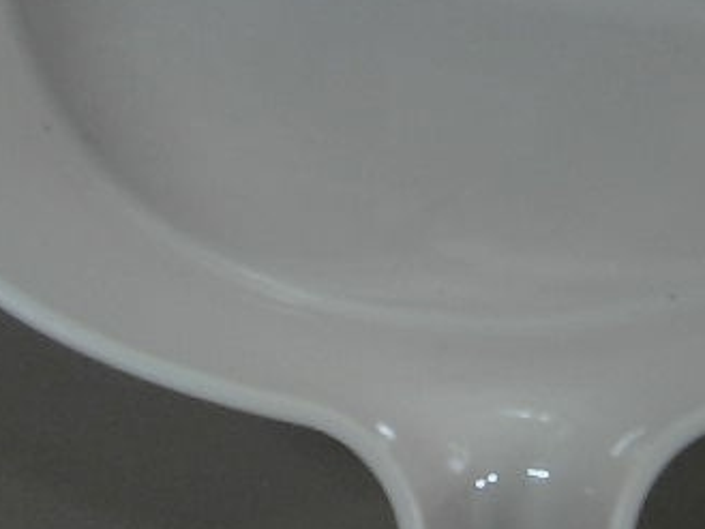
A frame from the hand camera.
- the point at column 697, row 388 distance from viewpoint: 15.0 centimetres
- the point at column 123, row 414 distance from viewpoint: 20.6 centimetres
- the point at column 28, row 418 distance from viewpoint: 20.8 centimetres
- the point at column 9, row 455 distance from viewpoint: 20.9 centimetres
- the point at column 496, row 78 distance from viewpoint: 19.0 centimetres
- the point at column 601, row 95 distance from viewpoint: 18.8 centimetres
